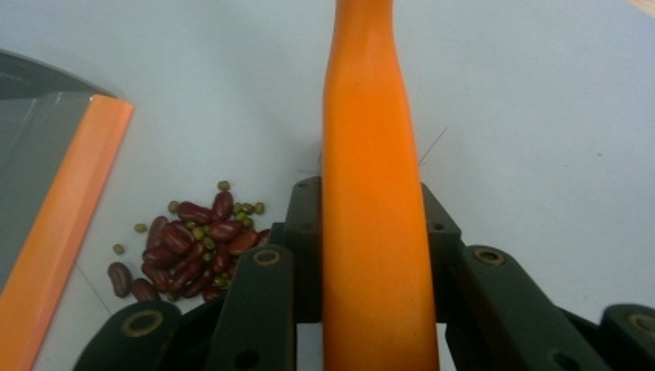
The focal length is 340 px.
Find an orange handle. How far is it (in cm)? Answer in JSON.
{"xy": [379, 302], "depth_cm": 6.7}
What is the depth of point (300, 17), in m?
0.18
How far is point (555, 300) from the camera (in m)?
0.13
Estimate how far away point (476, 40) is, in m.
0.18
